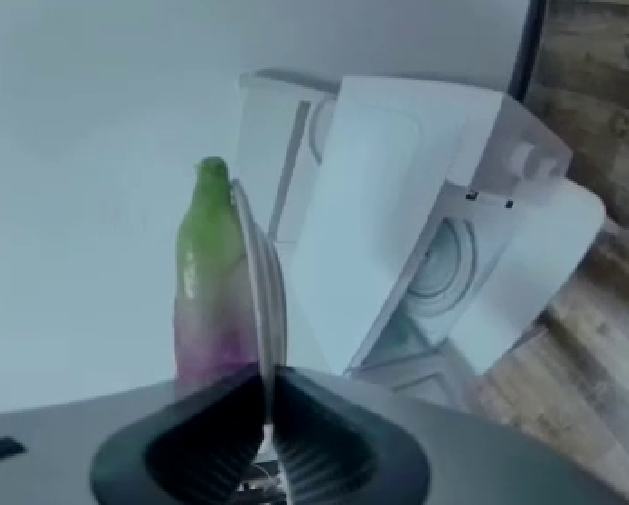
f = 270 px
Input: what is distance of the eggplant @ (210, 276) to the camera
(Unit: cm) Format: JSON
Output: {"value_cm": 10}
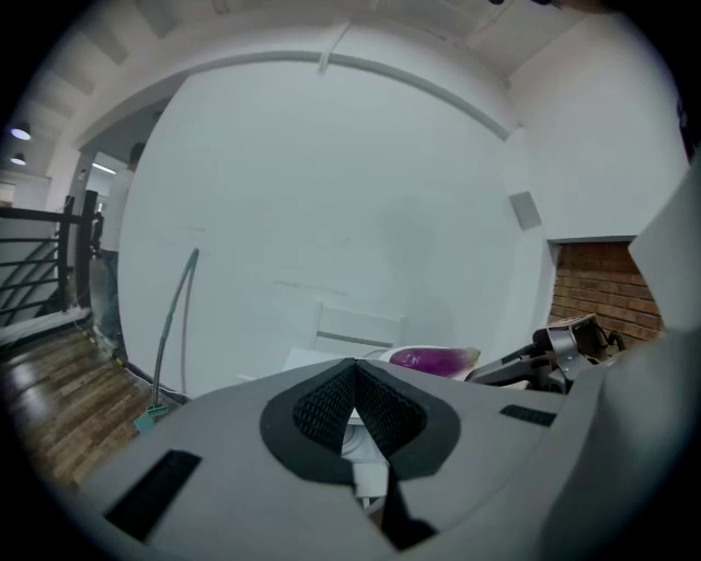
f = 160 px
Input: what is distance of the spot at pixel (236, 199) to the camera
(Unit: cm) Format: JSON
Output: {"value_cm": 54}
